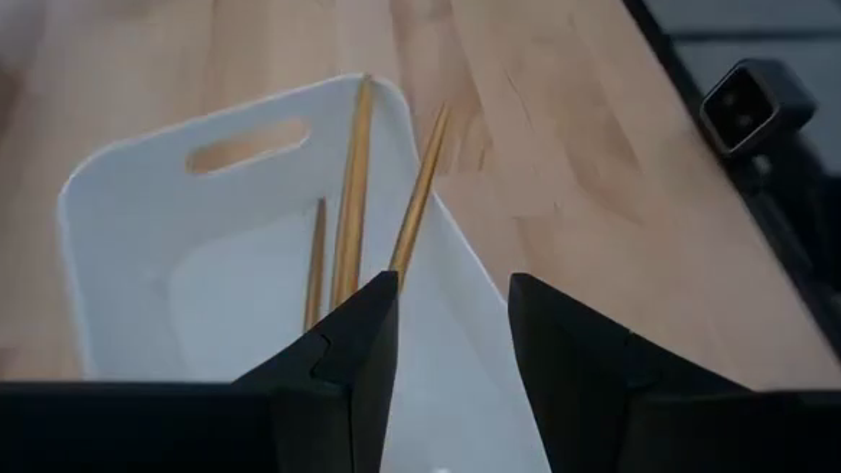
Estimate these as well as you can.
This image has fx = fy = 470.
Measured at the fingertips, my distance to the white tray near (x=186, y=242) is 0.182 m.
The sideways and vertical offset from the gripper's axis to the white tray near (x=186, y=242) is 0.129 m left and 0.038 m down.
